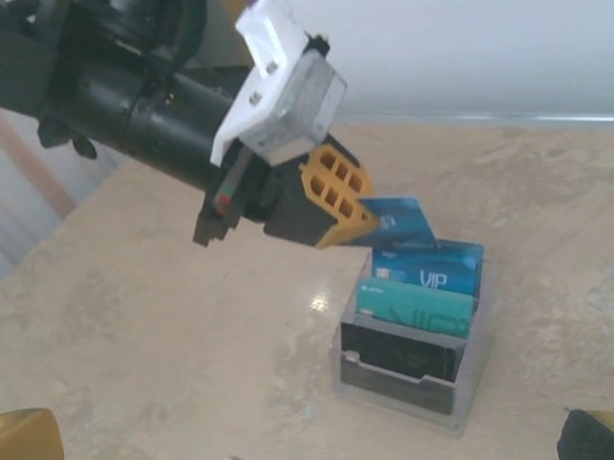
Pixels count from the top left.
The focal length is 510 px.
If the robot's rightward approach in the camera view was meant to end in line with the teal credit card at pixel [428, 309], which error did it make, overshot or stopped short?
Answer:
stopped short
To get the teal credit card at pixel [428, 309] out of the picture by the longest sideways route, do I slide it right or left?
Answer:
left
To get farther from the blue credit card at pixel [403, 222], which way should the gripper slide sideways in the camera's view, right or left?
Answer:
left
